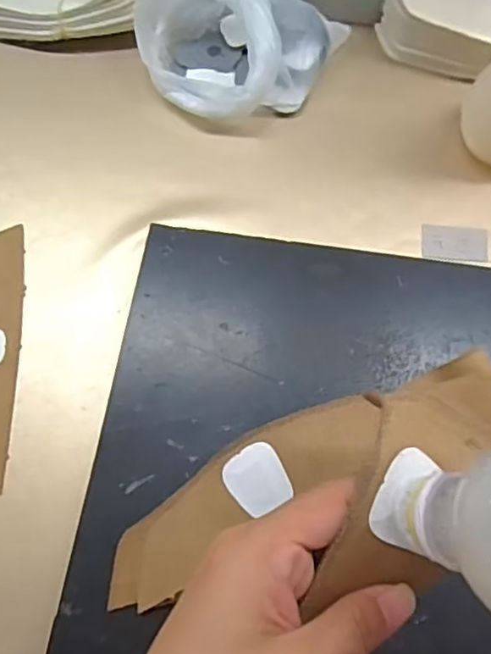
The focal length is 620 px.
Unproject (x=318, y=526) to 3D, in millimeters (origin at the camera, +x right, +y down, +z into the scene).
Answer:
(25, 69, 214)

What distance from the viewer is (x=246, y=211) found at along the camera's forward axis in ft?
1.541

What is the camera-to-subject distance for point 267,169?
48.9cm

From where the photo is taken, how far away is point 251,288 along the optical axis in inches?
16.79

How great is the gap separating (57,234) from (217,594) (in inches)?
13.07

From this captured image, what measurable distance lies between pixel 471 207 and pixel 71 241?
0.303 m

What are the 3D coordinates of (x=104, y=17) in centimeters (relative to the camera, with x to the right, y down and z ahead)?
(-11.5, -25.3, 50.3)

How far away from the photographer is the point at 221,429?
1.282 ft

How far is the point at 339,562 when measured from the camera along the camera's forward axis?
219mm

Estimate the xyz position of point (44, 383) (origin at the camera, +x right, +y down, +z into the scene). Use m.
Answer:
(-0.140, 0.039, 0.426)

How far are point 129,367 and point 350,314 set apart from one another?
0.152 meters

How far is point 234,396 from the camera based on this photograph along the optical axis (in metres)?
0.399

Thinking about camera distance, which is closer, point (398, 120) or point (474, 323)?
point (474, 323)

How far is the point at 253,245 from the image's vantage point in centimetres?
43.7

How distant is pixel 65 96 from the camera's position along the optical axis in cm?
50.3

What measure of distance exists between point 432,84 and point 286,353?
10.46 inches

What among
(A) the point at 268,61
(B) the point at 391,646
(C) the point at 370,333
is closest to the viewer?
(B) the point at 391,646

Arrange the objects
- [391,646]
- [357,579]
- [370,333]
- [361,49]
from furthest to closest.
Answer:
1. [361,49]
2. [370,333]
3. [391,646]
4. [357,579]

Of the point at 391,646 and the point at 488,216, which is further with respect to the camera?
the point at 488,216

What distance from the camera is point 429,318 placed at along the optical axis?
1.370ft

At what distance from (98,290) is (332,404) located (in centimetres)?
19.6

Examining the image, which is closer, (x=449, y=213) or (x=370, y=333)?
(x=370, y=333)

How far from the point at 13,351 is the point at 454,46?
407 mm
